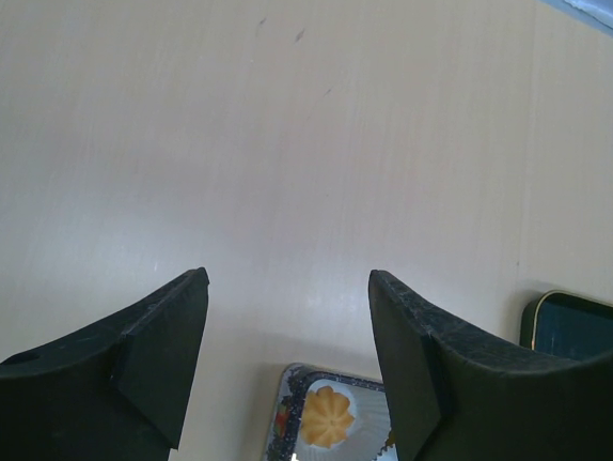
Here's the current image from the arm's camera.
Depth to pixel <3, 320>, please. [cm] 25.9
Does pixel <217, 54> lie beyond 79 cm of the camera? Nope.
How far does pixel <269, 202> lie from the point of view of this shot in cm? 32.6
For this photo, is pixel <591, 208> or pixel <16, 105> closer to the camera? pixel <16, 105>
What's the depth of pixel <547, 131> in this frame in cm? 43.4
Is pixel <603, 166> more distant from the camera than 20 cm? Yep.
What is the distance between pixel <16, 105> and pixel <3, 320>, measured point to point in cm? 14.4
